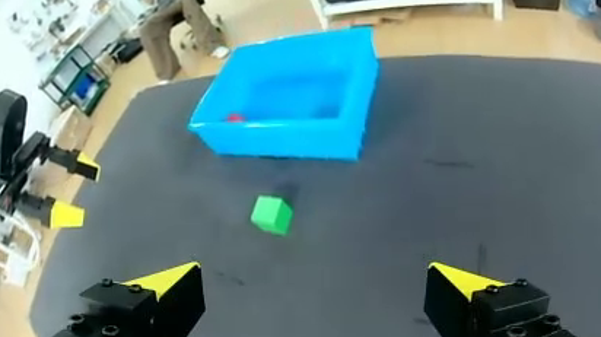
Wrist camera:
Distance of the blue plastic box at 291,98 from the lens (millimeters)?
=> About 455 mm.
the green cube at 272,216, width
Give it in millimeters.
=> 43 mm wide.
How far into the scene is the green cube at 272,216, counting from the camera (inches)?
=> 12.4 in.
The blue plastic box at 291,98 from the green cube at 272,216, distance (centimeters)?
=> roughly 20.6 cm
